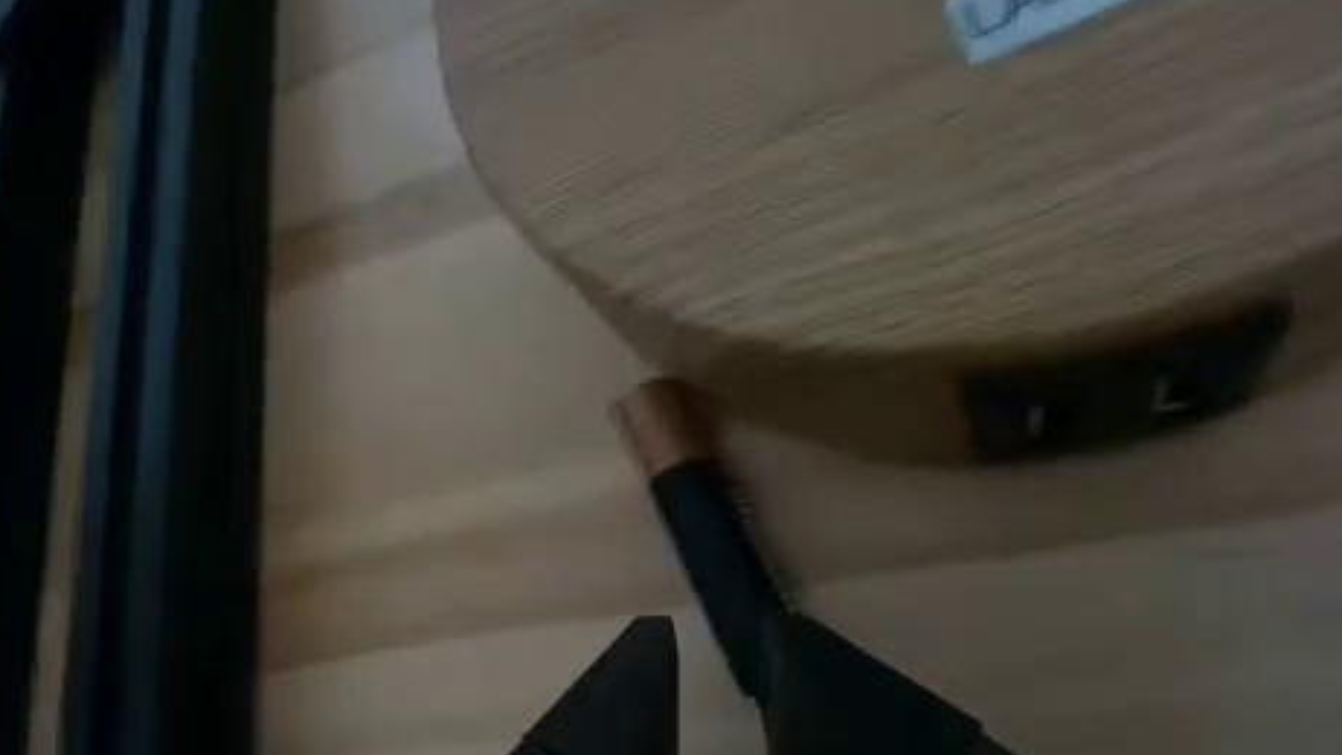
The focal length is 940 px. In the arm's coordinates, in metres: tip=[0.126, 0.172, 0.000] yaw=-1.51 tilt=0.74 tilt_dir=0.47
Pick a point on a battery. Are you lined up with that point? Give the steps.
Battery: at (698, 518)
Where the gripper would land if lowered straight down: (732, 671)
Gap right in the image ≈ -0.003 m
Gap up in the image ≈ 0.019 m
Image right, in the arm's axes = (cos(yaw), sin(yaw)) = (cos(-1.51), sin(-1.51)) = (0.061, -0.998)
Image up, in the arm's axes = (-sin(yaw), cos(yaw)) = (0.998, 0.061)
Move = gap right × image right + gap up × image up = -0.003 × (0.061, -0.998) + 0.019 × (0.998, 0.061) = (0.019, 0.004) m
Goal = tip + move = (0.126, 0.172) + (0.019, 0.004) = (0.145, 0.176) m
Length of the move = √(0.019² + 0.004²) = 0.019 m
Lined up (within 0.02 m)? 0.019 < 0.02, so yes
